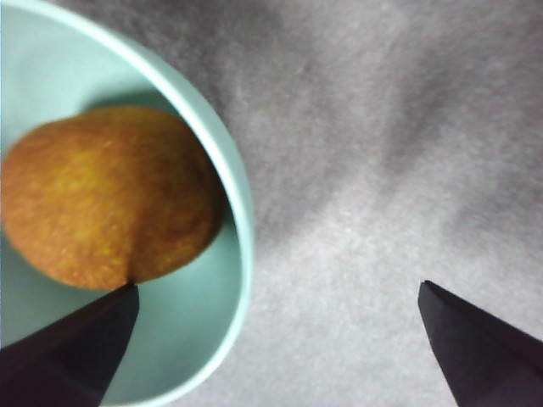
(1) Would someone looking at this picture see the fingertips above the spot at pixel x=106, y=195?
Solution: No
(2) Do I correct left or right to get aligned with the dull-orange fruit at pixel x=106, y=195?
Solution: Left
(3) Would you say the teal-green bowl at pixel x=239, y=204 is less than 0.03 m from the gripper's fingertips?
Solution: No
